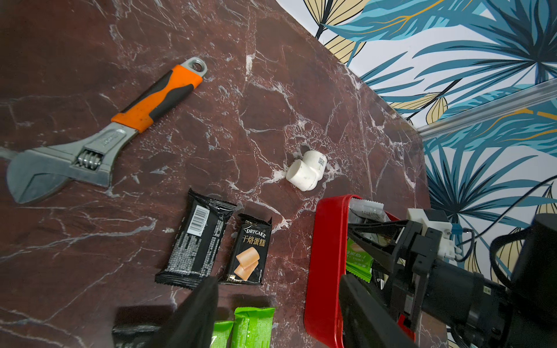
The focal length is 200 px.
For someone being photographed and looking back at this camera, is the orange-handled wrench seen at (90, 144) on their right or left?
Right.
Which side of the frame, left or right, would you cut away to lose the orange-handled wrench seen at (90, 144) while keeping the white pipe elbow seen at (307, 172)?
Left.
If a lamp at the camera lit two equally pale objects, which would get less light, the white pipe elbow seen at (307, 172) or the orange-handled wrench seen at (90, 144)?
The white pipe elbow.
